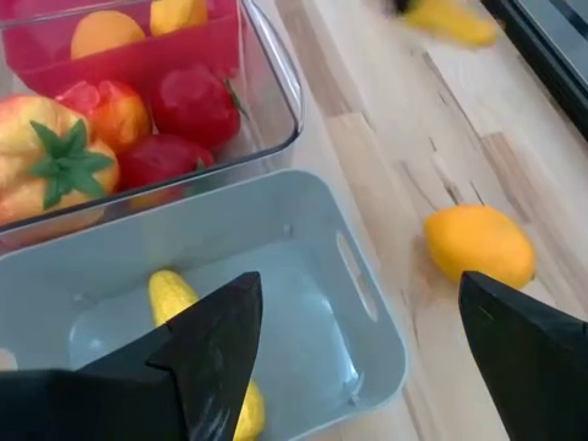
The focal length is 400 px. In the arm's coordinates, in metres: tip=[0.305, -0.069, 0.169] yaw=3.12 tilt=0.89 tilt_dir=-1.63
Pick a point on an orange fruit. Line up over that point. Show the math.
Orange fruit: at (475, 240)
Where the gripper would land: (330, 388)
Offset right in the image ≈ 0.091 m
Offset up in the image ≈ 0.082 m
Image right, in the arm's axes = (cos(yaw), sin(yaw)) = (cos(3.12), sin(3.12)) = (-1.000, 0.022)
Image up, in the arm's axes = (-sin(yaw), cos(yaw)) = (-0.022, -1.000)
Move = offset right × image right + offset up × image up = 0.091 × (-1.000, 0.022) + 0.082 × (-0.022, -1.000) = (-0.093, -0.080) m
New position = tip + move = (0.305, -0.069) + (-0.093, -0.080) = (0.212, -0.149) m
Length of the move = √((-0.093)² + (-0.080)²) = 0.123 m
Lined up already (within 0.02 m)? 0.123 ≥ 0.02, so no
